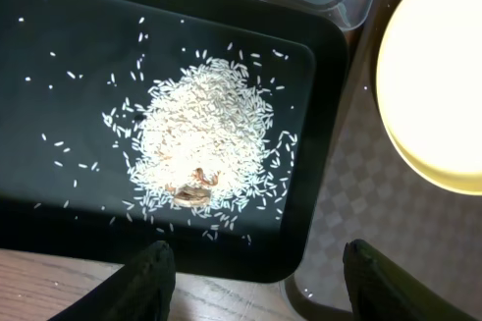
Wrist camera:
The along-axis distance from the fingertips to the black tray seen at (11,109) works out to 141 mm.
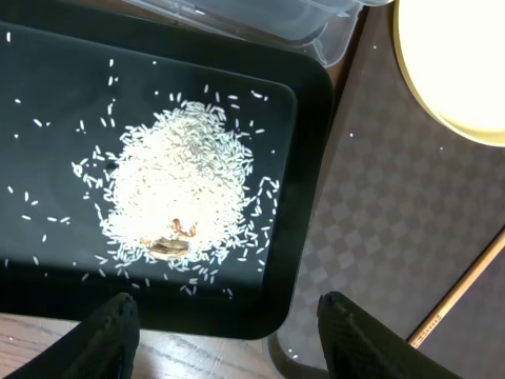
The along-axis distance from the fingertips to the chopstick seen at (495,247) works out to 163 mm.
